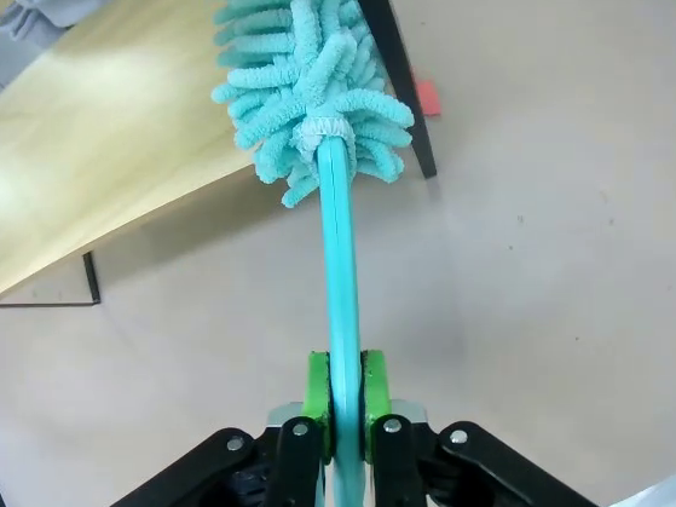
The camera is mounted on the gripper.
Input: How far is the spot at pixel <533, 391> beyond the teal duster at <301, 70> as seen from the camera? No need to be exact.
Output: 203 millimeters
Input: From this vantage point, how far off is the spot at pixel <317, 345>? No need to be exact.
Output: 394 millimeters
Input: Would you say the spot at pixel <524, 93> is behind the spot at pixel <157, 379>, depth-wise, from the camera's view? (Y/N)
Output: N
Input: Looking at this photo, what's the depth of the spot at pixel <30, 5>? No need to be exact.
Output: 415 millimeters
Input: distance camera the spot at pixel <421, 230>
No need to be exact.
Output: 375 millimeters
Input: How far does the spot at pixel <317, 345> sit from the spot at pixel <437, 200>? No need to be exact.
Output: 169 millimeters
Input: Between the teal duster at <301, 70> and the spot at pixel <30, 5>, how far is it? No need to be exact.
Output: 557 millimeters
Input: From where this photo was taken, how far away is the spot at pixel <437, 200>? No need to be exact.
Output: 372 millimeters
